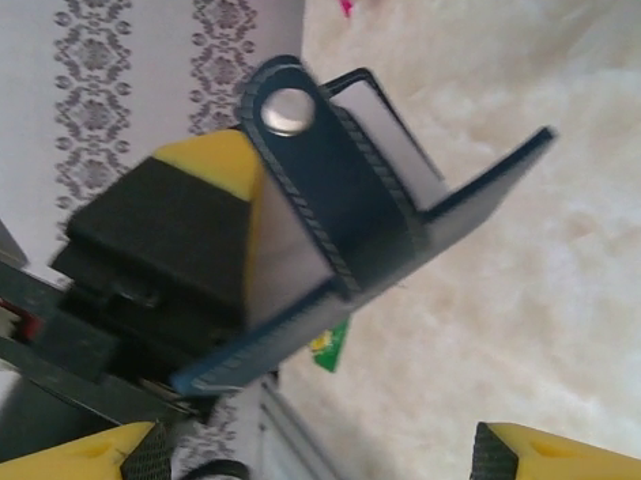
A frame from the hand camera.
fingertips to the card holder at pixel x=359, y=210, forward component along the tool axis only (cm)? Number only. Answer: 2.2
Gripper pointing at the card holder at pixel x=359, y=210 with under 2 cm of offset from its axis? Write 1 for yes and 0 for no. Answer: 0
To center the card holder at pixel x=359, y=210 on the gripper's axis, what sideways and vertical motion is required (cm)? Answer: right 0.7 and up 3.6
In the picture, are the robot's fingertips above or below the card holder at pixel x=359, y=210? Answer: below
